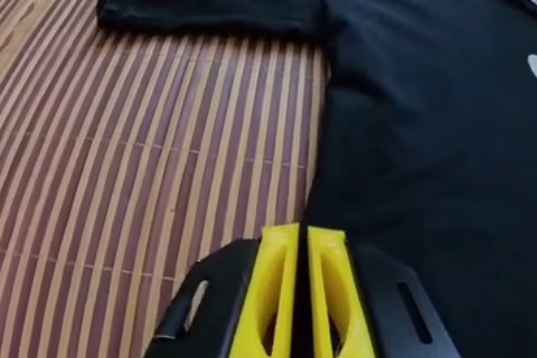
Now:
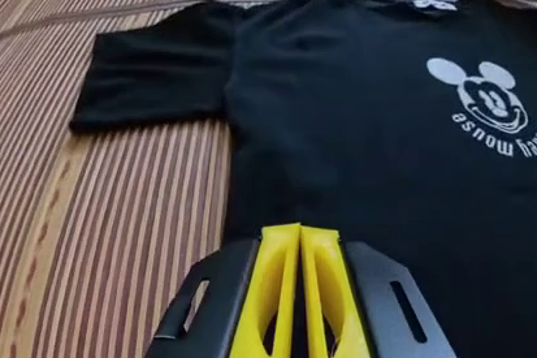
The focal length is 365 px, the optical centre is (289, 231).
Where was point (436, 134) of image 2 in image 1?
[534, 140]
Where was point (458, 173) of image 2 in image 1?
out of view
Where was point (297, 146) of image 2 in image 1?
[378, 118]
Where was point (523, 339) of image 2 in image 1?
out of view
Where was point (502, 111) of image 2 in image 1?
out of view
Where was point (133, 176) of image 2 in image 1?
[119, 117]
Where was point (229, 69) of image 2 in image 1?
out of view
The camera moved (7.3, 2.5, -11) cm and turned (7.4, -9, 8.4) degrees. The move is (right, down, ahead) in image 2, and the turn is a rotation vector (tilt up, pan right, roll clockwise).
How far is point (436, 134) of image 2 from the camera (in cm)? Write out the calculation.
Match in image 1: (534, 140)
Lens distortion: too large to triangulate
Depth: about 33.2 cm
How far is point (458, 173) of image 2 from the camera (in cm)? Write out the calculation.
Match in image 1: out of view, so can't triangulate
Depth: about 31.1 cm
